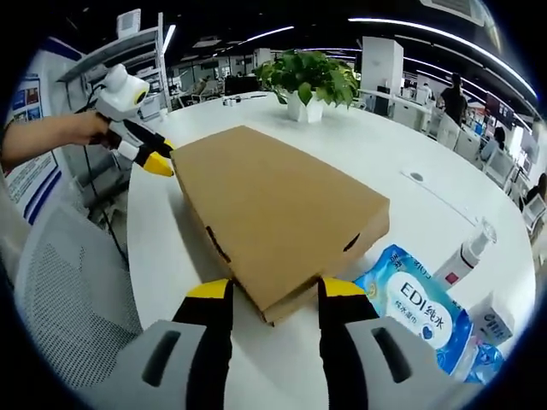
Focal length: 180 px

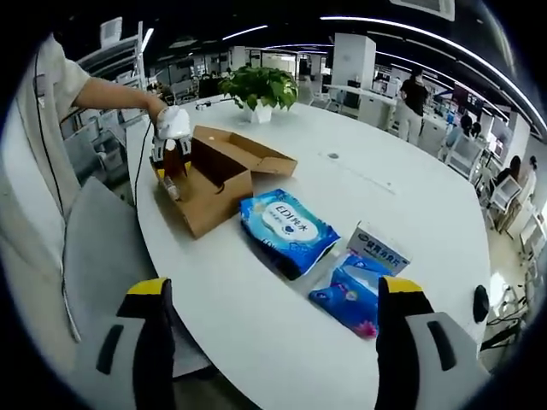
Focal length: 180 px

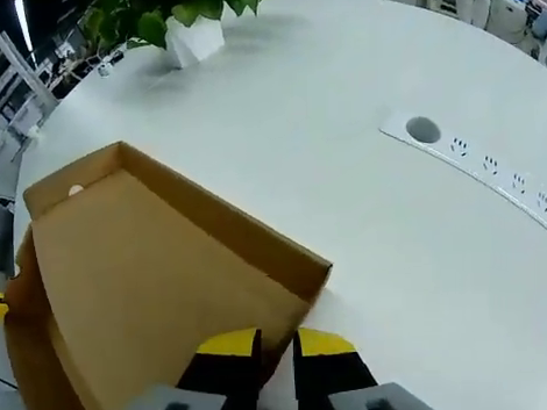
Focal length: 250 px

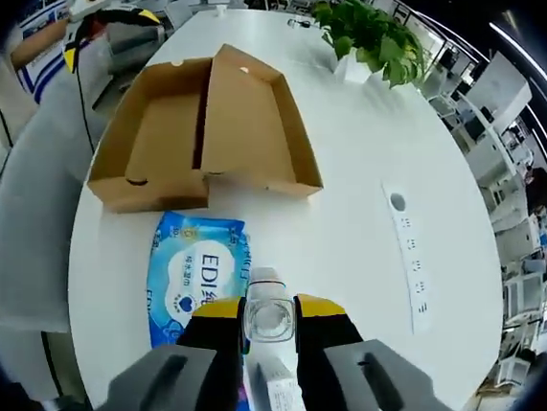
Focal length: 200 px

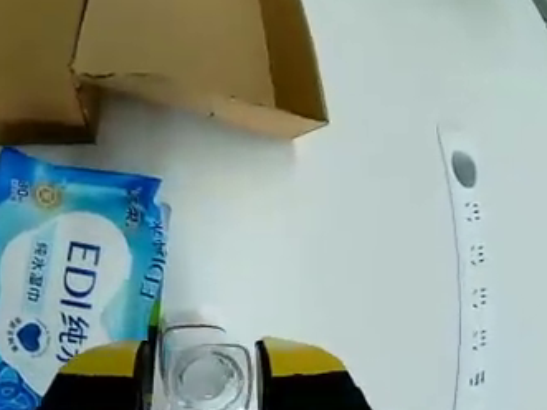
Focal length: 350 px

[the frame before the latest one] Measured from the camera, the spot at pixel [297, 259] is 10.4 inches away.
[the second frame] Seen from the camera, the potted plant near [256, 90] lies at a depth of 26.6 inches.
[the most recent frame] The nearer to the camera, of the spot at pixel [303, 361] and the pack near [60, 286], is the spot at pixel [303, 361].
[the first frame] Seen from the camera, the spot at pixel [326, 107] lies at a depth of 33.9 inches.
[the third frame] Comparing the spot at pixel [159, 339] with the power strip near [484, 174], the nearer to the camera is the spot at pixel [159, 339].
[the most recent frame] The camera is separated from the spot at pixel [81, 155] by 8.4 inches.
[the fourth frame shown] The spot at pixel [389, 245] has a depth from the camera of 11.7 inches.
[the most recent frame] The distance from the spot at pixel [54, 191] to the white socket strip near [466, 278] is 13.6 inches.
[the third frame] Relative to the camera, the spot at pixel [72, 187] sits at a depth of 9.1 inches.
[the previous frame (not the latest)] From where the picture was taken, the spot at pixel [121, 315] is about 7.3 inches away.
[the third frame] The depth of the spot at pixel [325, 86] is 11.4 inches.
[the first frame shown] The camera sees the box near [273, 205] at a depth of 5.8 inches.
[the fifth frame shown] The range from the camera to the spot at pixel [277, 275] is 9.4 inches.
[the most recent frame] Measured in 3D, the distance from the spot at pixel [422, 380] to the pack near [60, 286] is 11.3 inches.
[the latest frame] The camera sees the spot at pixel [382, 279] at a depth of 10.4 inches.
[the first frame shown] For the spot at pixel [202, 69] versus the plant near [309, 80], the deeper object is the spot at pixel [202, 69].
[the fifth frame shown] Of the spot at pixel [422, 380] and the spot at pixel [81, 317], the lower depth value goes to the spot at pixel [81, 317].
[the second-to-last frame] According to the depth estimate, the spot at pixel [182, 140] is 12.4 inches from the camera.
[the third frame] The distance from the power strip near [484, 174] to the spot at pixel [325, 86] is 8.6 inches.
